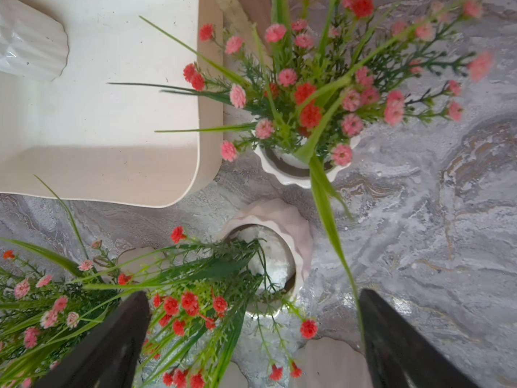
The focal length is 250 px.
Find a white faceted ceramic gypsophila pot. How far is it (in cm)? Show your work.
Location: (27, 52)
Opposite edges: (4, 71), (28, 6)
Size in the image = √((28 − 4)² + (71 − 6)²) = 69 px
Actual size ≈ 8.5 cm
Distance = focal length × actual size / size in the image = 250 × 8.5 / 69 = 30.8 cm
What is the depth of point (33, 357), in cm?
18.8
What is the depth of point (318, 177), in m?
0.131
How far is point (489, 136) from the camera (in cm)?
22.3
